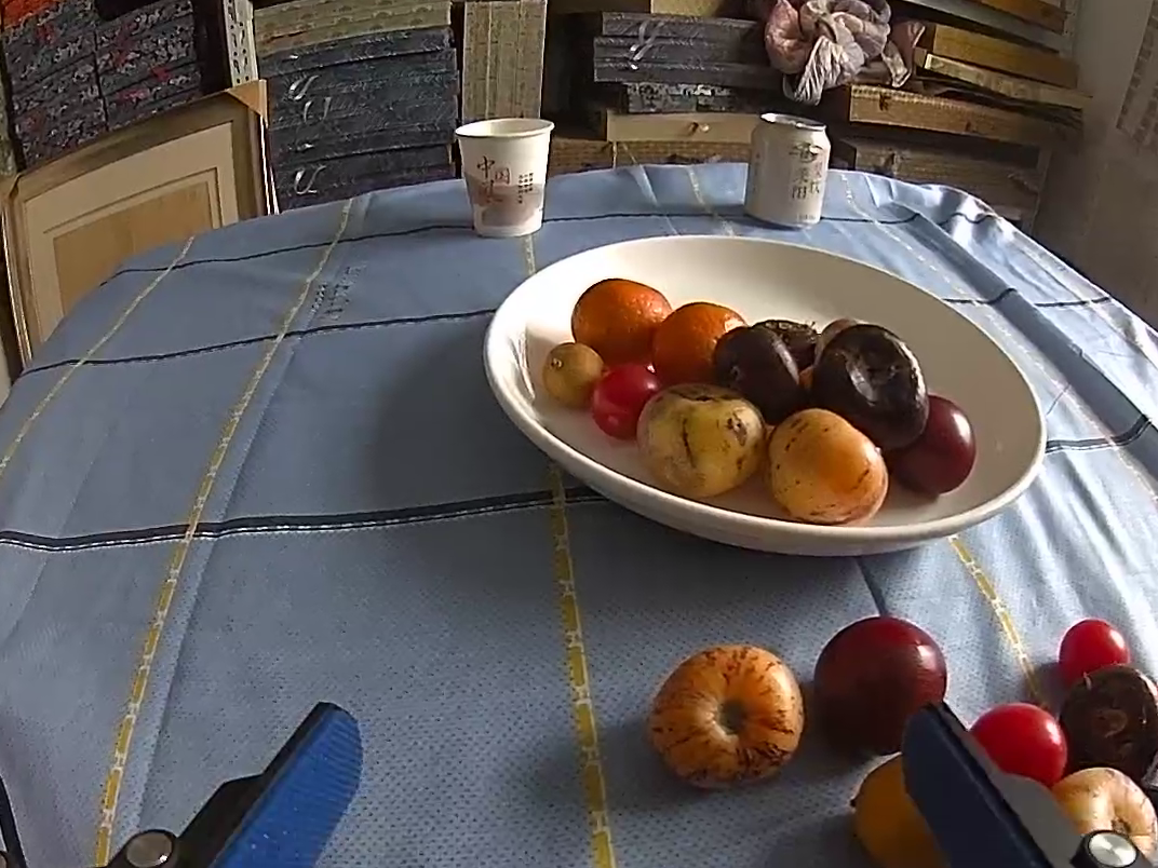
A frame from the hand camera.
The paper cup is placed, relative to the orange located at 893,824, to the left in this shot.
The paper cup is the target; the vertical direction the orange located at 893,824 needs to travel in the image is up.
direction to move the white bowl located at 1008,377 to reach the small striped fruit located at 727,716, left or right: left
